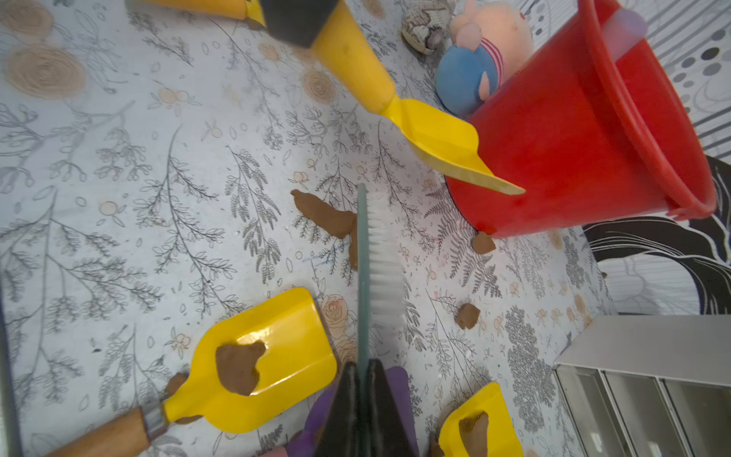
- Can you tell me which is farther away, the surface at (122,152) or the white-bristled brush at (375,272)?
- The surface at (122,152)
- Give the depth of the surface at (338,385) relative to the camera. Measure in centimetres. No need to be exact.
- 8 centimetres
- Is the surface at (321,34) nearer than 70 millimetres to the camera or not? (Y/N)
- N
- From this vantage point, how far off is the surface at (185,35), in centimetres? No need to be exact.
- 22 centimetres
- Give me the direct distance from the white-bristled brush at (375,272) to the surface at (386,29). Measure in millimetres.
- 379 millimetres
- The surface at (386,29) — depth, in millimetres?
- 364 millimetres
